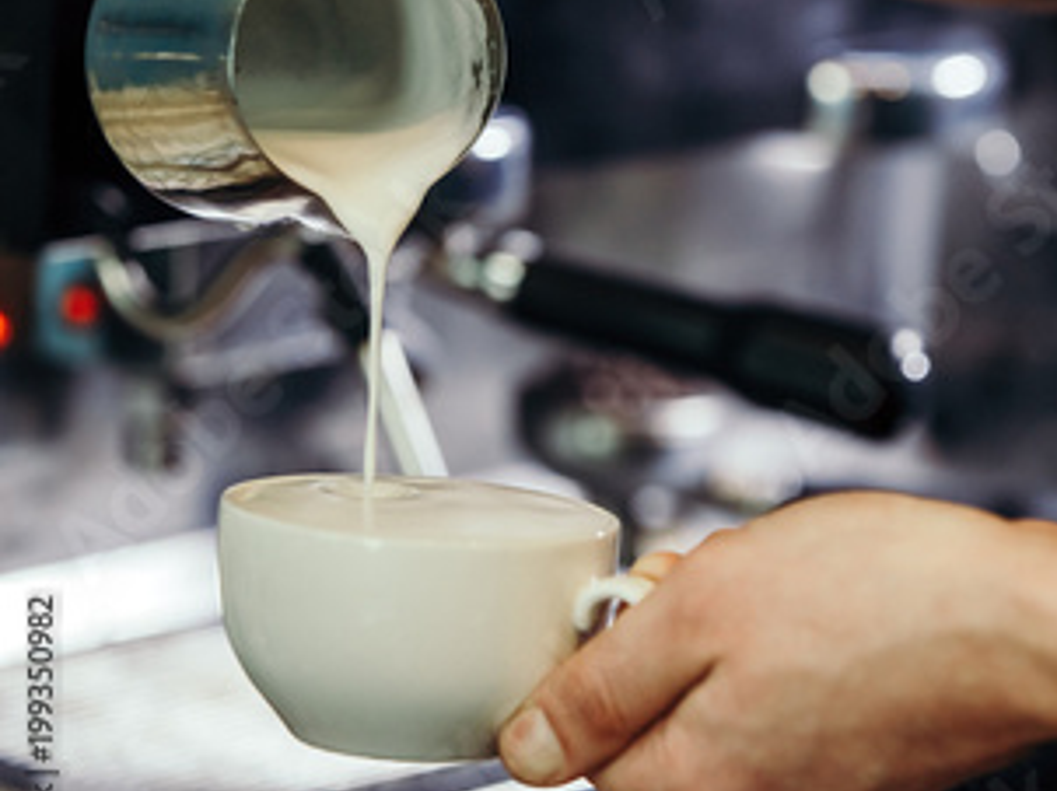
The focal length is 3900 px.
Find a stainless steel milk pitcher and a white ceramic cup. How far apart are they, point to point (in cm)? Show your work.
Stainless steel milk pitcher: pixel (278, 43), depth ≈ 95.4 cm
White ceramic cup: pixel (411, 603), depth ≈ 95.4 cm
Gap in the image plane ≈ 14.1 cm
Depth gap = 95.4 - 95.4 = 0.0 cm
Distance = √(gap in the image plane² + depth gap²) = √(14.1² + 0.0²) = 14.1 cm
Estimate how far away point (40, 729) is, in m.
1.260
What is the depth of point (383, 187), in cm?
99.8
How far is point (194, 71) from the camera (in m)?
0.924
